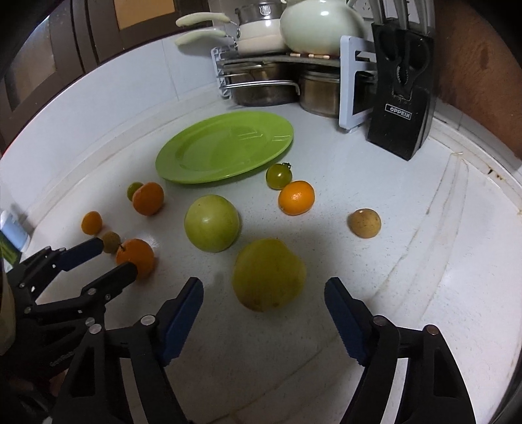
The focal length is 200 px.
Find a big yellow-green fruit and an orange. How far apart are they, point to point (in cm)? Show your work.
Big yellow-green fruit: pixel (269, 276), depth ≈ 11.3 cm
Orange: pixel (298, 196), depth ≈ 17.7 cm
Offset in the image plane ≈ 6.1 cm
Depth offset = 17.7 - 11.3 = 6.4 cm
Total distance = √(offset in the image plane² + depth offset²) = √(6.1² + 6.4²) = 8.8 cm
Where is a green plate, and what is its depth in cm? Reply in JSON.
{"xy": [229, 144], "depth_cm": 29.5}
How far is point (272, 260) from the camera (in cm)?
11.7
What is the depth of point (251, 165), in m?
0.223
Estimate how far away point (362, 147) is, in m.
0.265
